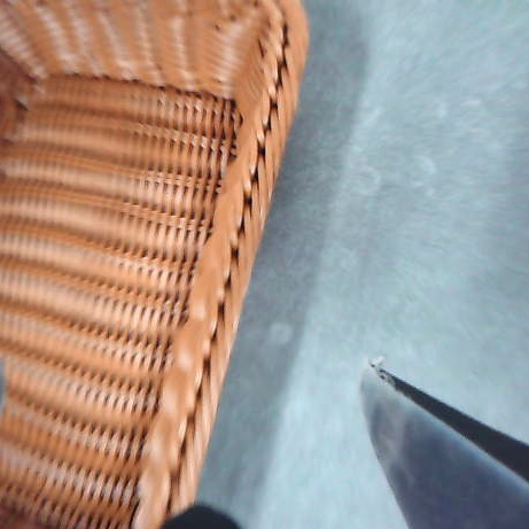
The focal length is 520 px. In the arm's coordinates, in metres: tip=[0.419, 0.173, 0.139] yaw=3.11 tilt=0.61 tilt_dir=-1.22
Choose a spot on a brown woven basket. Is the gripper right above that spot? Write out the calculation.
Brown woven basket: at (68, 184)
Going straight down, the gripper lands at: (255, 373)
Offset right in the image ≈ -0.098 m
Offset up in the image ≈ 0.100 m
Image right, in the arm's axes = (cos(yaw), sin(yaw)) = (cos(3.11), sin(3.11)) = (-1.000, 0.032)
Image up, in the arm's axes = (-sin(yaw), cos(yaw)) = (-0.032, -1.000)
Move = offset right * image right + offset up * image up = -0.098 * (-1.000, 0.032) + 0.100 * (-0.032, -1.000) = (0.095, -0.103) m
New position = tip + move = (0.419, 0.173) + (0.095, -0.103) = (0.514, 0.070) m
Length of the move = sqrt(0.095^2 + (-0.103)^2) = 0.140 m
Lined up (within 0.02 m)? 0.140 >= 0.02, so no
